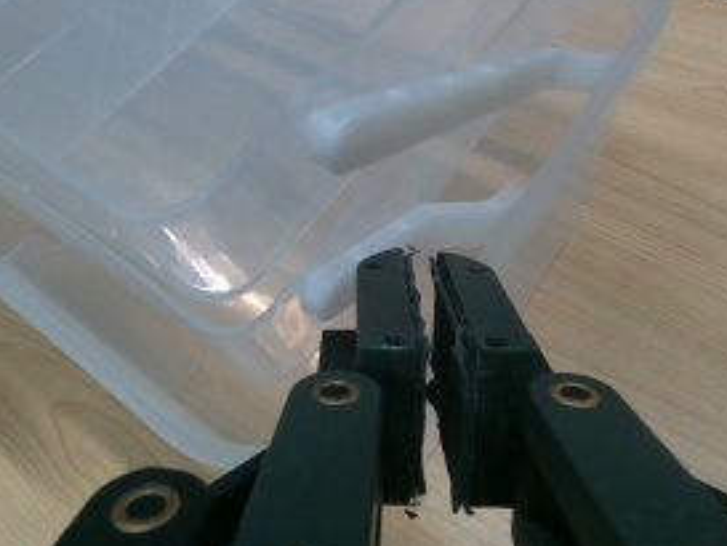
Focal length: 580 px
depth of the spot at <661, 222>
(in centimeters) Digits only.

23.8

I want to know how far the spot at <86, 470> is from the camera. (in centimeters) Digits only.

21.4

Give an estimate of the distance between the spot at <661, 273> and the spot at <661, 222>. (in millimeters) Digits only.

25

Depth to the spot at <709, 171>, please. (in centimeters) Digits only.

24.8

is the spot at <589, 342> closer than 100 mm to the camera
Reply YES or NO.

NO

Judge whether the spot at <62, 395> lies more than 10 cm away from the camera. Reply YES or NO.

YES

